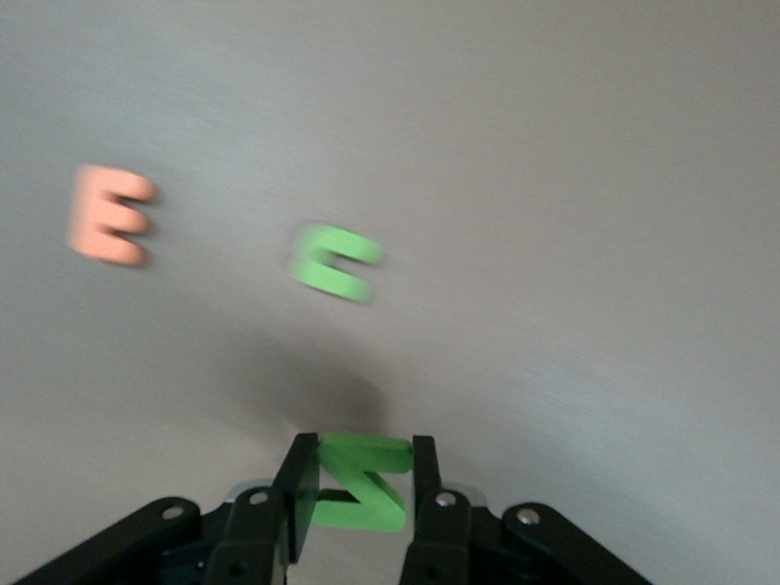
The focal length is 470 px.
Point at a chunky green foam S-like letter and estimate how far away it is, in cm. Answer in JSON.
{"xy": [369, 505], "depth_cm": 15.2}
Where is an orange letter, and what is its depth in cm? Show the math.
Pixel: (101, 216)
Edge pixels: (104, 260), (118, 169)
Size in pixels = √((118 − 104)² + (260 − 169)²) = 92 px
Real size ≈ 3.2 cm
Depth = focal length × real size ÷ size in pixels = 470 × 3.2 ÷ 92 = 16.3 cm
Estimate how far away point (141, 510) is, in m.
0.110
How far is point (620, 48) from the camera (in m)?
0.180
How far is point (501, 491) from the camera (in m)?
0.183
